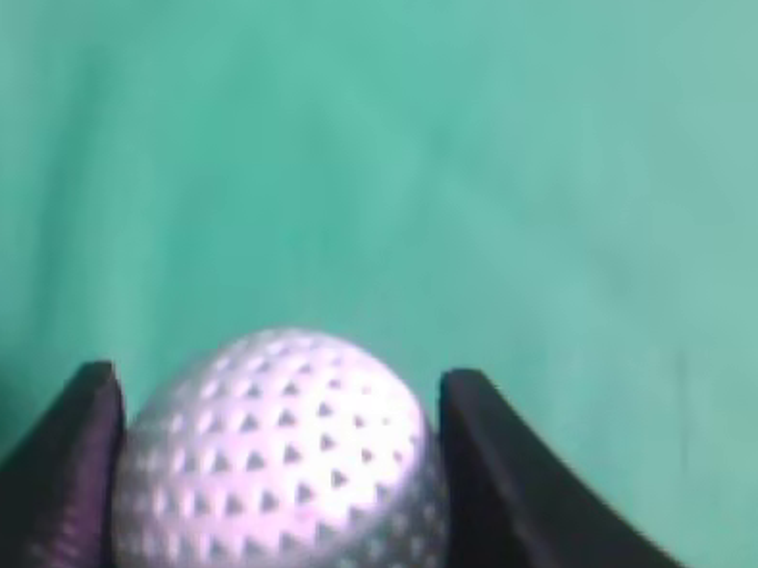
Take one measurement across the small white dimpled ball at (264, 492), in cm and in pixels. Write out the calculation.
Real size ≈ 3.4 cm
Endpoints: (118, 492), (443, 492)
Size in pixels = 443 - 118 = 325 px
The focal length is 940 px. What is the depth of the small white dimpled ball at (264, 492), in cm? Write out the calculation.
Depth = focal length · real size / size in pixels = 940 · 3.4 / 325 = 9.8 cm
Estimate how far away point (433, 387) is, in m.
0.232
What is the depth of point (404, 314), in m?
0.235
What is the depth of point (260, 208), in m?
0.238
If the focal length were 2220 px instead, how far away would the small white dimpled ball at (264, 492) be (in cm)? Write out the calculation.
Depth = focal length · real size / size in pixels = 2220 · 3.4 / 325 = 23.2 cm
